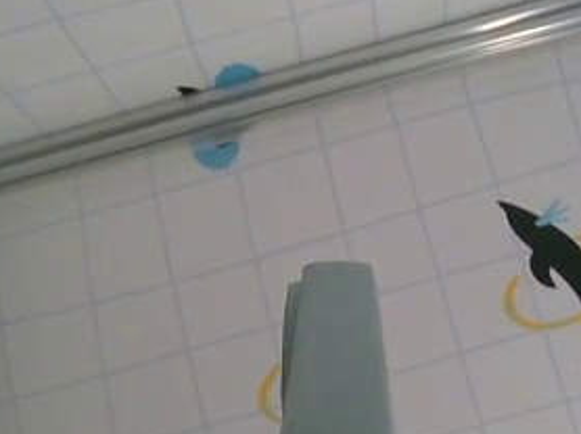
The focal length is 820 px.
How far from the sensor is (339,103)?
0.828 m

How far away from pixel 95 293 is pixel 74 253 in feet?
0.155

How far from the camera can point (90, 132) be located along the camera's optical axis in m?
0.821

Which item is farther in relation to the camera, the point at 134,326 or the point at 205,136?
the point at 205,136

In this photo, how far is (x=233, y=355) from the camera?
2.474 ft

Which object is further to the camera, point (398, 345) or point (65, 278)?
point (65, 278)

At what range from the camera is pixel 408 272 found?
76.1 cm

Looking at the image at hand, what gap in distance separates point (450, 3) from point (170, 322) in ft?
1.300

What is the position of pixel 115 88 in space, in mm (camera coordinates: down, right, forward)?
(-118, -162, 786)

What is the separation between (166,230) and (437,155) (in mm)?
273

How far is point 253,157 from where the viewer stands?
0.822m

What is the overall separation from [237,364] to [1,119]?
318mm

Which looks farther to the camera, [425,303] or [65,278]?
[65,278]

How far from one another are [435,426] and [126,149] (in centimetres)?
39.9

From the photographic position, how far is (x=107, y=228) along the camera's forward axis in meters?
0.815

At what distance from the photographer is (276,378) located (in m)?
0.741

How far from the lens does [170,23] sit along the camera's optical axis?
0.719 meters

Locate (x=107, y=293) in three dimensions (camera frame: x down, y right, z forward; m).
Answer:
(0.074, -0.176, 0.792)

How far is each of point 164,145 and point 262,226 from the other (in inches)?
5.17

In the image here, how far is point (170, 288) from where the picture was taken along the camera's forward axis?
0.784m

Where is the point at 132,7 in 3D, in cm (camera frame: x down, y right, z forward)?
(-16.8, -12.7, 69.0)
